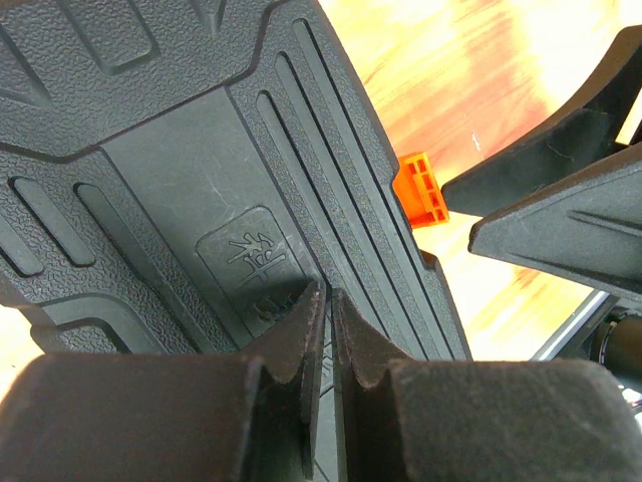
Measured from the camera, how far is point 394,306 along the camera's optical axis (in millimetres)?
166

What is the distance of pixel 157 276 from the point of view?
0.122m

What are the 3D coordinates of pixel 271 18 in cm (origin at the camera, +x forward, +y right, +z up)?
(12.7, -1.8, 7.4)

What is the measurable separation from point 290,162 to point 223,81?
33mm

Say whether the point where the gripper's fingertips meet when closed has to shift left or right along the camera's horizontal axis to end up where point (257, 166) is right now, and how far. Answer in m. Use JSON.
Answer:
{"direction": "left", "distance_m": 0.023}

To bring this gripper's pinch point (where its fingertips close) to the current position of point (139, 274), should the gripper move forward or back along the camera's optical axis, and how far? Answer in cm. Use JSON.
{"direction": "back", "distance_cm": 3.0}

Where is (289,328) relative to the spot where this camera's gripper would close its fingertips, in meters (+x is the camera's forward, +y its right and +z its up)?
(-0.052, -0.009, -0.002)

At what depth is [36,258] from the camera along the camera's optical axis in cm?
10.7

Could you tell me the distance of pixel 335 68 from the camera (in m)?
0.139

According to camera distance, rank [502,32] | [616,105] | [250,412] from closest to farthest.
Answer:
[250,412], [616,105], [502,32]

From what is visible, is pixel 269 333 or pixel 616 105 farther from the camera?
pixel 616 105

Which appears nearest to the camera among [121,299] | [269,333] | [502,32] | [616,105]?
[269,333]

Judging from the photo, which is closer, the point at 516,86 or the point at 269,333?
the point at 269,333

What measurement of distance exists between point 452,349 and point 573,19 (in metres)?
0.261

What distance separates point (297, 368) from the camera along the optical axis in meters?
0.071

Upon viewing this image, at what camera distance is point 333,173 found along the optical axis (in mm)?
146

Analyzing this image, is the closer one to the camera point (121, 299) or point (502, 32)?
point (121, 299)

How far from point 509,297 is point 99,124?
0.278 metres

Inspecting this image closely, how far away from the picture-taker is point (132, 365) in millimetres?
34

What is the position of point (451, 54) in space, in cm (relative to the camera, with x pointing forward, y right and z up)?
(23.8, 7.7, 11.6)

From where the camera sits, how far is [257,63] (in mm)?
127

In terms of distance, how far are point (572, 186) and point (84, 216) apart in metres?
0.158

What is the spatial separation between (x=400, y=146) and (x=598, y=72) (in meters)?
0.100

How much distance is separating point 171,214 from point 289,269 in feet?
0.147

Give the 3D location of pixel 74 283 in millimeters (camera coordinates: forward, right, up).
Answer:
(112, -73, -11)

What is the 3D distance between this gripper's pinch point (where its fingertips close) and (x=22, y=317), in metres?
0.129

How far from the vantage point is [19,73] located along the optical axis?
100 mm
